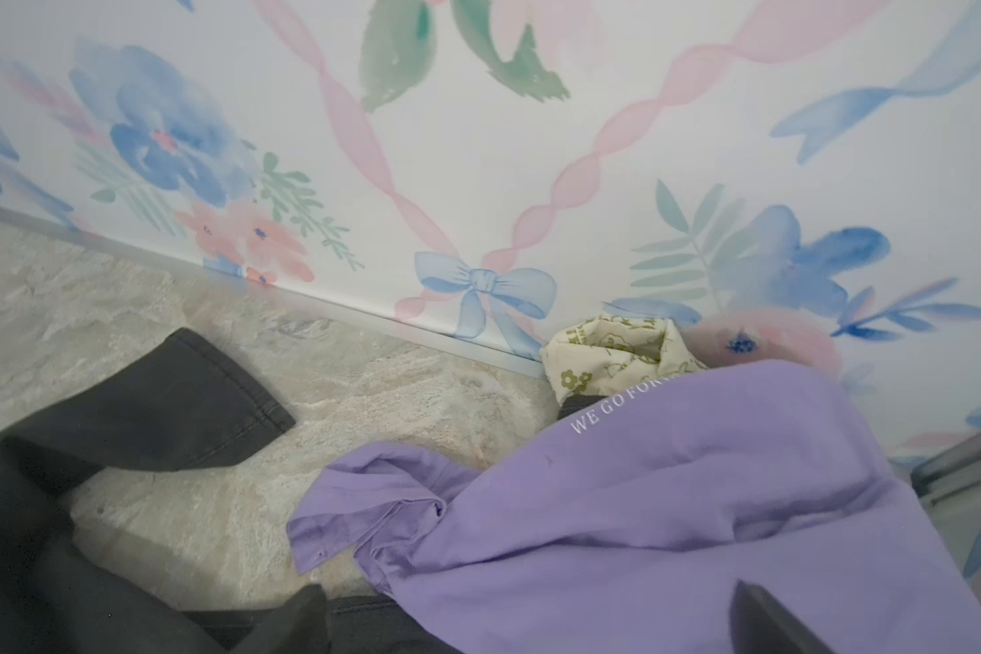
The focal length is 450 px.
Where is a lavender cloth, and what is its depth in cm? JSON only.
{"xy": [572, 560], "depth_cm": 27.9}
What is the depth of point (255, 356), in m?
0.449
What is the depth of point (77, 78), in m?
0.373
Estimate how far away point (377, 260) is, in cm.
45.1
